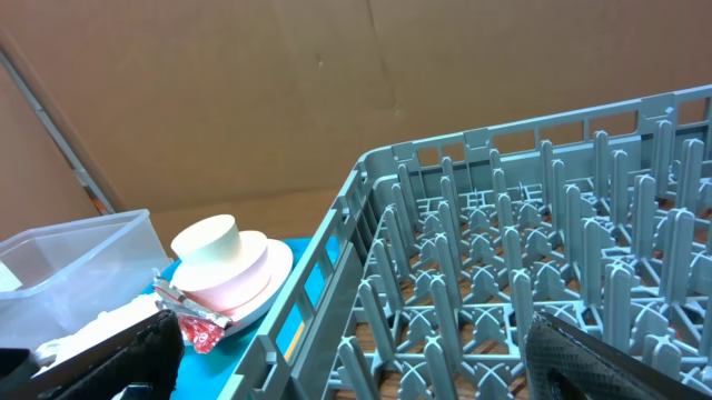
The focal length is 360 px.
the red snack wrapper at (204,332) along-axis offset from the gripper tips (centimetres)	19
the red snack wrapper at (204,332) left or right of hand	left
